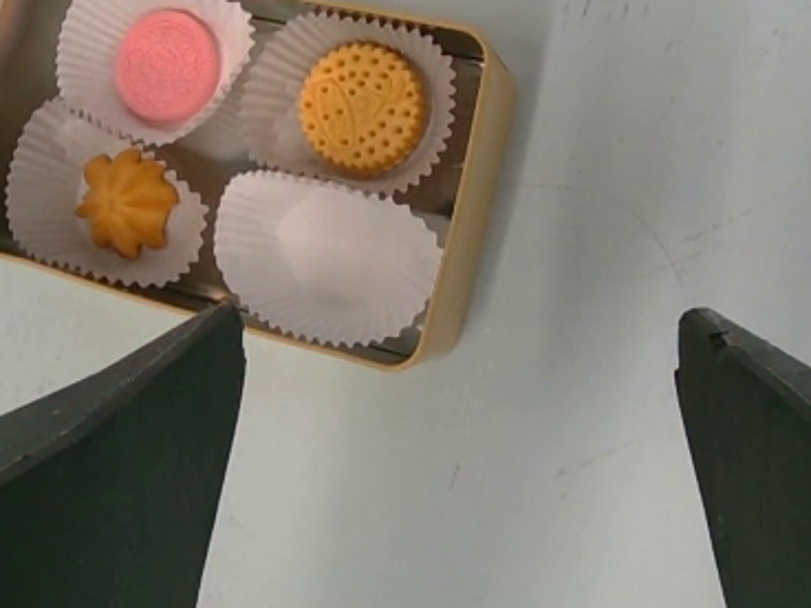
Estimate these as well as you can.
Which sideways nudge to the round orange cookie @ x=362, y=106 is the risky one with the pink cookie @ x=168, y=58 nearby, left or right from the camera's view?
Left
If a laser pointer held at the round orange cookie @ x=362, y=106 put its dot on the pink cookie @ x=168, y=58, in which direction across the image was it shining, left or right?
Left
